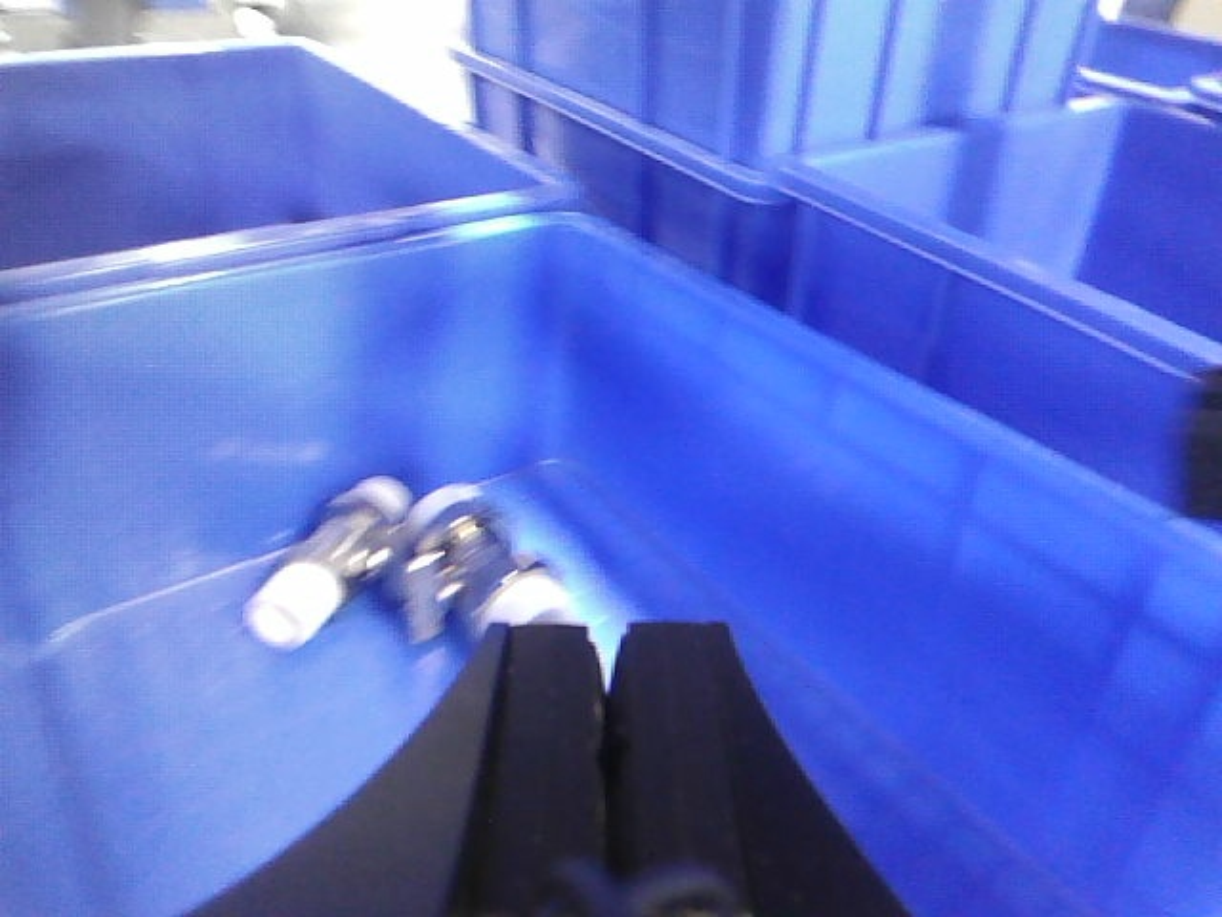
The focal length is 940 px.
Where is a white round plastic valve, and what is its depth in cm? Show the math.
Position in the image: (298, 600)
Endpoints: (267, 580), (319, 628)
Size in the image = √((319 - 267)² + (628 - 580)²) = 71 px
Physical size ≈ 3.2 cm
Distance from the camera = focal length · physical size / size in the image = 940 · 3.2 / 71 = 42.4 cm
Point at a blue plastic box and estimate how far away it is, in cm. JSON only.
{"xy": [978, 631], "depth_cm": 34.2}
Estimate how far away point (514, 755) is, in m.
0.09
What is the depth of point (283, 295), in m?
0.42
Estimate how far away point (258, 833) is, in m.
0.35
